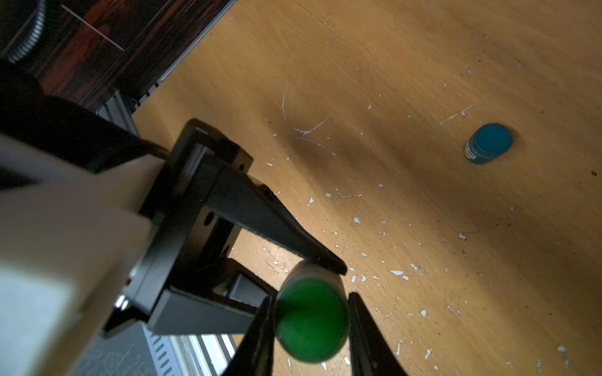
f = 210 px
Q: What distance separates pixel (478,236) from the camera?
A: Looks like 0.233 m.
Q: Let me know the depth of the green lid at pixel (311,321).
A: It's 0.082 m away.
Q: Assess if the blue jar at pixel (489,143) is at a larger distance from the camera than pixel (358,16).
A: No
